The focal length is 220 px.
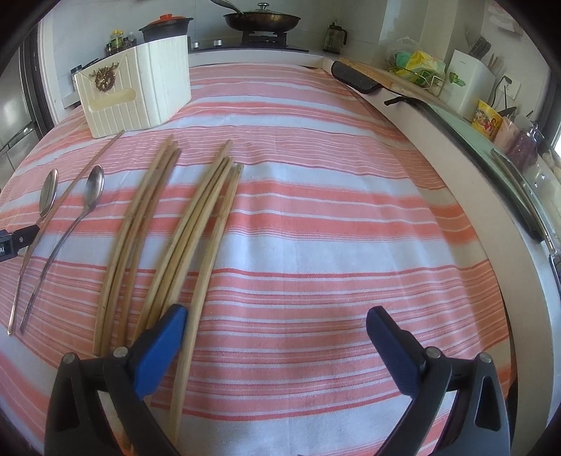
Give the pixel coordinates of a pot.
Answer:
(164, 29)

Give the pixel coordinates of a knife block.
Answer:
(470, 81)

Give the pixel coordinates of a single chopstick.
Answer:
(91, 162)

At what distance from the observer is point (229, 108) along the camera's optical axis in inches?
10.01

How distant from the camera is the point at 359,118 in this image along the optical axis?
0.936 feet

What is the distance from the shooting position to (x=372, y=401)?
3.37 inches

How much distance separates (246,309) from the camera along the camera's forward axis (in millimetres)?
112

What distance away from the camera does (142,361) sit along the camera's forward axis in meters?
0.059

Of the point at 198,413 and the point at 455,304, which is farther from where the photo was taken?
the point at 455,304

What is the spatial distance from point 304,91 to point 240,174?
290 millimetres

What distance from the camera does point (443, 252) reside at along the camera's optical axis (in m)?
0.144

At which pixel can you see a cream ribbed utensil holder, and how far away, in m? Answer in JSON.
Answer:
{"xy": [137, 87], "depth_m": 0.170}

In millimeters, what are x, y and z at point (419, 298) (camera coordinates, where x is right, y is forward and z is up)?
(99, 121, -39)

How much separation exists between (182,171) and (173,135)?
80 mm

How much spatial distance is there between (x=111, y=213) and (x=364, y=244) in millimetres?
203

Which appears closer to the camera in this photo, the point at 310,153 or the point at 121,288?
the point at 121,288

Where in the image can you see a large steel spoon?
[47,191]

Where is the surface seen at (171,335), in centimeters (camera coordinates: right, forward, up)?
(-4.9, 8.5, -4.4)

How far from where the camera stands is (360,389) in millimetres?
90

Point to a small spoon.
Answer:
[94, 187]

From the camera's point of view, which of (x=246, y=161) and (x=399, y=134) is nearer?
(x=246, y=161)

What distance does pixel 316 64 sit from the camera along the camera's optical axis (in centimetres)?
51.3

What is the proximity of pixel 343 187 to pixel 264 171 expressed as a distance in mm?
69
